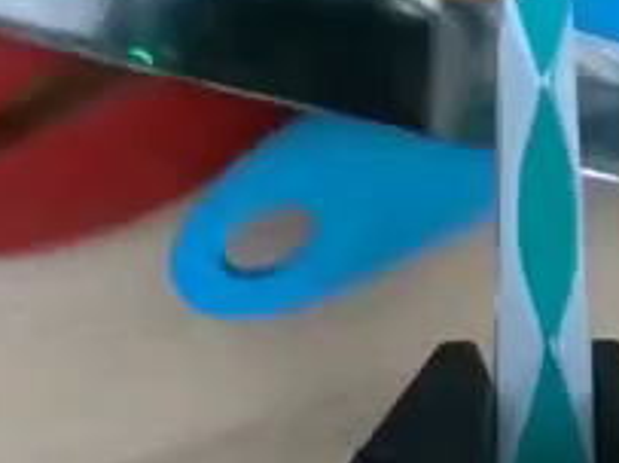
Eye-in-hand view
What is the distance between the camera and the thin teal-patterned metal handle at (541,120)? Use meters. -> About 0.092 meters.
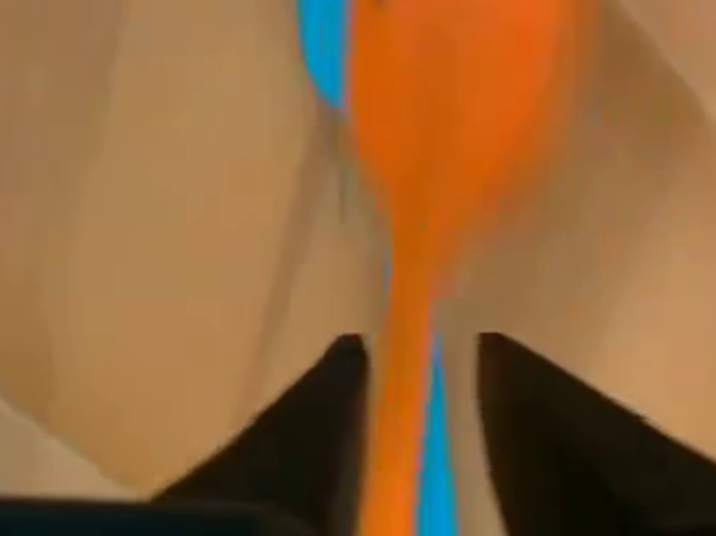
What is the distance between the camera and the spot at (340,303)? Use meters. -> About 0.162 meters.
